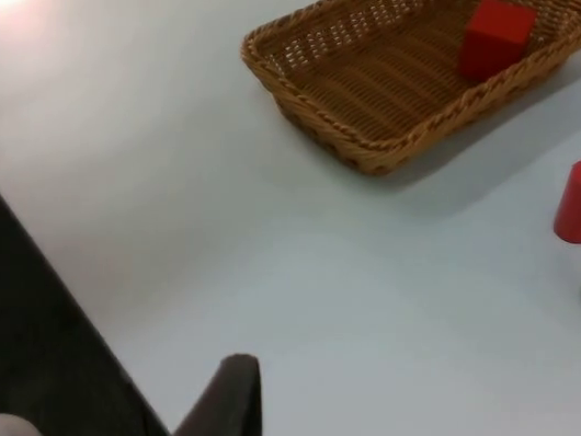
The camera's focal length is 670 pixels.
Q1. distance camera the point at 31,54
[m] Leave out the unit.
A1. 0.696

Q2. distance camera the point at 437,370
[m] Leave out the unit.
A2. 0.428

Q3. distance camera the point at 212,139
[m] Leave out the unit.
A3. 0.591

